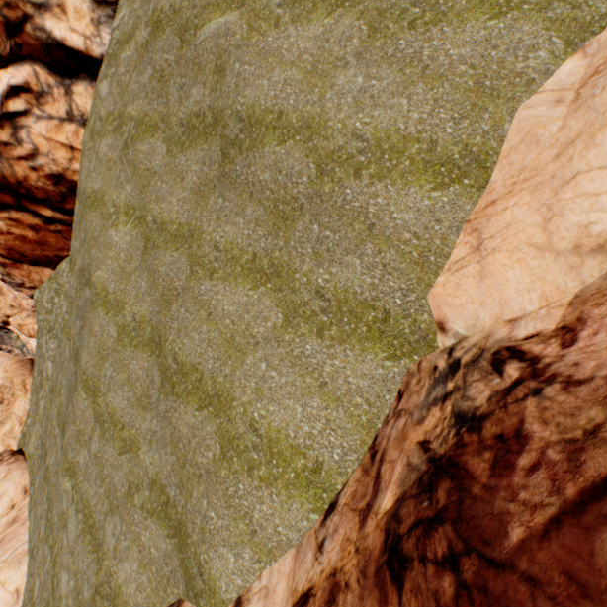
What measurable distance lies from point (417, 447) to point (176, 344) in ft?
20.9

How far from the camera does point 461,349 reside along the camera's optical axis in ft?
15.8

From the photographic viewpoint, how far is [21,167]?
54.7 ft

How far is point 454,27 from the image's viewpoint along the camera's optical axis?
18.9ft

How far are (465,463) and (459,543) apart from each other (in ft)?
3.10

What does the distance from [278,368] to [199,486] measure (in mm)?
3066

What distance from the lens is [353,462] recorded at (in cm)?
561

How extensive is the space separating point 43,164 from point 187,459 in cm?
1800

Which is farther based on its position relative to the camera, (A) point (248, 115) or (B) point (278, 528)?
(A) point (248, 115)

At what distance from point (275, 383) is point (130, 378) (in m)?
5.91

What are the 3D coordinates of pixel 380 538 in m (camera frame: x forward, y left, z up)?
(3.73, -0.92, -2.80)

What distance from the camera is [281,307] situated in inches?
272

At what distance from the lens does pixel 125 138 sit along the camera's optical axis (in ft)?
39.6

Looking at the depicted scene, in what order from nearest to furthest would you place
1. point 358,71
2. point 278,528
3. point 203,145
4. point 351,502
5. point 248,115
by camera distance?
point 351,502 < point 278,528 < point 358,71 < point 248,115 < point 203,145

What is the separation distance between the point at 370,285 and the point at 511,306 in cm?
231

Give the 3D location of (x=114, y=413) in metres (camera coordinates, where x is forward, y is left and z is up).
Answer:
(10.01, 5.93, -3.47)

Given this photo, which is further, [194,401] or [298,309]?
[194,401]

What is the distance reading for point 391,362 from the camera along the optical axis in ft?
19.0

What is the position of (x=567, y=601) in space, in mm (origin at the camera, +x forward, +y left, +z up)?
(1550, -1324, -1491)

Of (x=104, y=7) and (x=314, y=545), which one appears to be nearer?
(x=314, y=545)

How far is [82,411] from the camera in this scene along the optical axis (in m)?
11.4

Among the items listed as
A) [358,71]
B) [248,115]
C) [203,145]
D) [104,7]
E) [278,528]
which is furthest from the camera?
[104,7]

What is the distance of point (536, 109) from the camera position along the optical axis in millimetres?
4964
